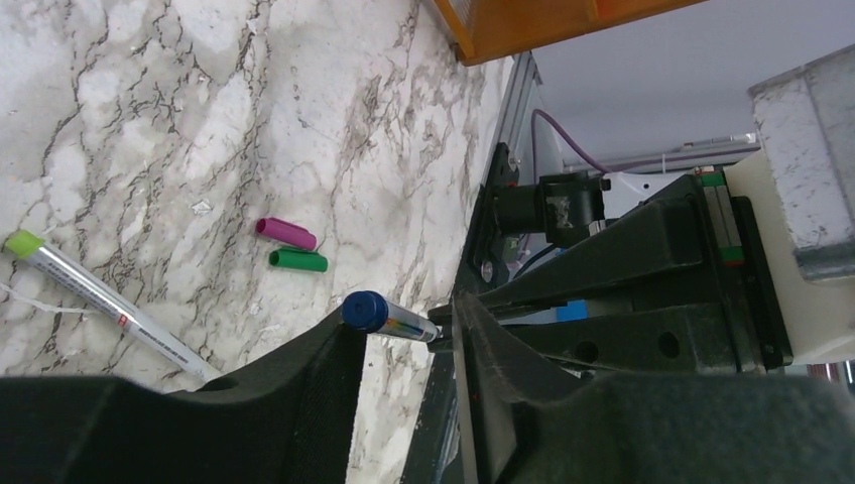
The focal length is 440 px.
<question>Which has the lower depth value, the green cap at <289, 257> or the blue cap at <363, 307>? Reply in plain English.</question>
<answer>The blue cap, it seems.</answer>
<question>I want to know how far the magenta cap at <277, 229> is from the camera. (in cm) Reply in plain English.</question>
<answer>The depth is 27.6 cm.</answer>
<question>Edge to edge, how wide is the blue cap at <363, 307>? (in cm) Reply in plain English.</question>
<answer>Looks like 1.2 cm.</answer>
